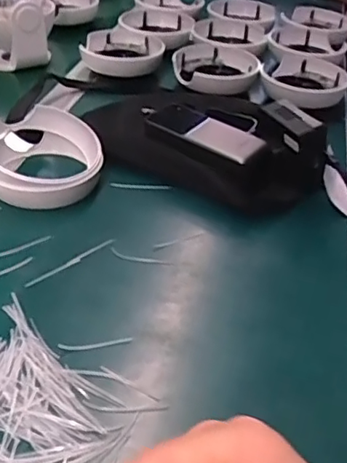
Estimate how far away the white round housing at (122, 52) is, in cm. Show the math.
Edges: (80, 44), (158, 66)
True size ~ 11.6 cm
Apparent size = sqrt((158 - 80)**2 + (66 - 44)**2) = 81 px
Focal length ~ 570 px
Depth = focal length * true size / apparent size = 570 * 11.6 / 81 = 81.6 cm
